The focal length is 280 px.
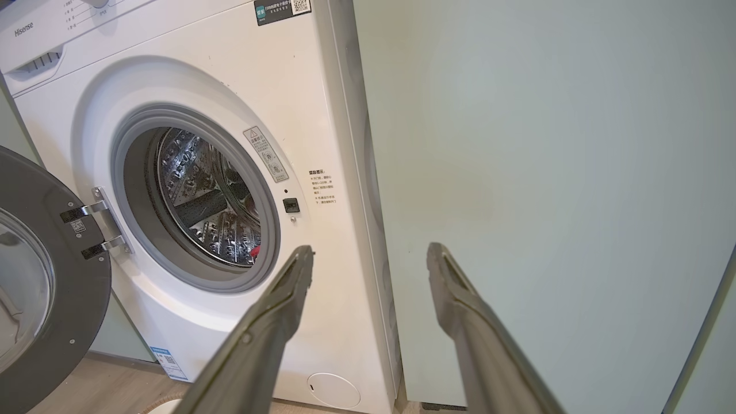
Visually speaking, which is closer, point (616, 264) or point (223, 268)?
point (616, 264)

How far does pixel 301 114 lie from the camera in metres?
0.335

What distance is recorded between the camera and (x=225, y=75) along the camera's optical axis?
0.338 metres

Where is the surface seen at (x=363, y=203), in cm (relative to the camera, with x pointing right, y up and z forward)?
(-0.5, 0.3, 37.5)

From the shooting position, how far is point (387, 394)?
1.683 feet

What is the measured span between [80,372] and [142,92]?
1.004 meters

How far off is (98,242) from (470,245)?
0.643 m

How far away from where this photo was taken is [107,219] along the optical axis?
51.0 cm

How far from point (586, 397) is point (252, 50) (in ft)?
2.255

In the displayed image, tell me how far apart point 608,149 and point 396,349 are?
0.434m

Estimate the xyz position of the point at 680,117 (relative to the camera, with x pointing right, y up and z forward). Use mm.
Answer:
(312, 89, 263)

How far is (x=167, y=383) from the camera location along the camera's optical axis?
72.6 cm

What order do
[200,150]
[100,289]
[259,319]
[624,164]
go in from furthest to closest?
[200,150] > [100,289] > [624,164] > [259,319]

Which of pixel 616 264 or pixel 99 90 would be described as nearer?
pixel 616 264

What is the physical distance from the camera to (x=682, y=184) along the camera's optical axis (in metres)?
0.284

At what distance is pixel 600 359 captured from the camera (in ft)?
1.276

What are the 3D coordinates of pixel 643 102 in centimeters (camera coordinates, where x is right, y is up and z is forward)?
(27.4, 10.3, 26.6)

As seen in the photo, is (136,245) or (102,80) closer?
(102,80)

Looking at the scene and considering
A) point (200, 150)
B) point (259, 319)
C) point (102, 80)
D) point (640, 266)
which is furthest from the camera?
point (200, 150)

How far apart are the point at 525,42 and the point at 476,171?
5.34 inches

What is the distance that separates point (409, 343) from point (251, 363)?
0.442 meters

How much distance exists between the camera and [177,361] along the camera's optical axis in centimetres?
65.2

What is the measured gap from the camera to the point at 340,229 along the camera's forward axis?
1.270 feet
